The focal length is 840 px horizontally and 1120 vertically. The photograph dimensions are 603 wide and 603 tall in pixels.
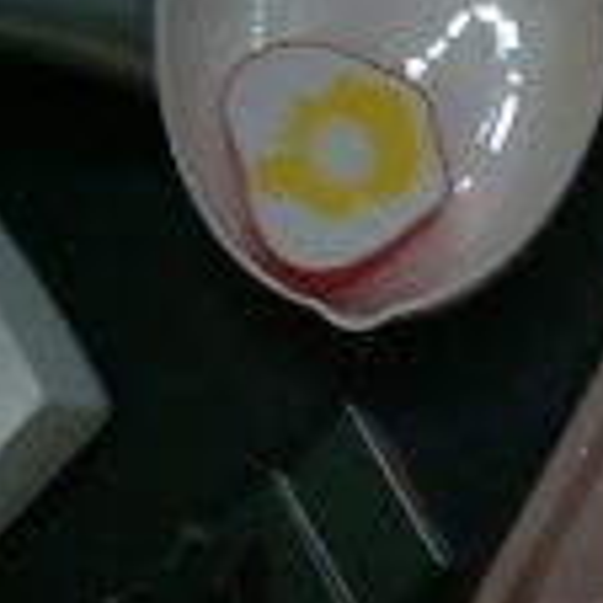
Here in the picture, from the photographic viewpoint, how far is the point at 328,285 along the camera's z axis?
0.701ft

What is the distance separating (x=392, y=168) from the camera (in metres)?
0.22

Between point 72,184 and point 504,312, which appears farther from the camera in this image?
point 72,184

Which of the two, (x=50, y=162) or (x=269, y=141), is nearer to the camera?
(x=269, y=141)

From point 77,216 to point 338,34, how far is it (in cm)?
9.4

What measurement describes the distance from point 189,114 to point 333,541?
0.306 ft

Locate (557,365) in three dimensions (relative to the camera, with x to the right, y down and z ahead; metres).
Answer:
(0.070, 0.013, 0.224)

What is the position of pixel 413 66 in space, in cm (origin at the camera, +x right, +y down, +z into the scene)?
(3.2, -4.9, 24.1)

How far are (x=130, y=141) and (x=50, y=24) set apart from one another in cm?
3.8

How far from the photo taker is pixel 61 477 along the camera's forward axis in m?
0.26

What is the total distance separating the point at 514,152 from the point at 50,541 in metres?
0.16

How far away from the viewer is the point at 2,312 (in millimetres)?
252

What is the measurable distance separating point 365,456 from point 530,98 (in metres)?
0.09

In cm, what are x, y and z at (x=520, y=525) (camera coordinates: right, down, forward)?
(5.7, 4.4, 21.3)

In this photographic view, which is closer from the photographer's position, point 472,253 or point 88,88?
point 472,253

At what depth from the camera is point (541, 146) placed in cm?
21.9

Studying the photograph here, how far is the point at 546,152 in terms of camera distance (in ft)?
0.71

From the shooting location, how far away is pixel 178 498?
25.1 centimetres

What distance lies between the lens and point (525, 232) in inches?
7.99

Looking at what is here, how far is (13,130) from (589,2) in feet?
0.60

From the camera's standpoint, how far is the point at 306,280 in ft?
0.70
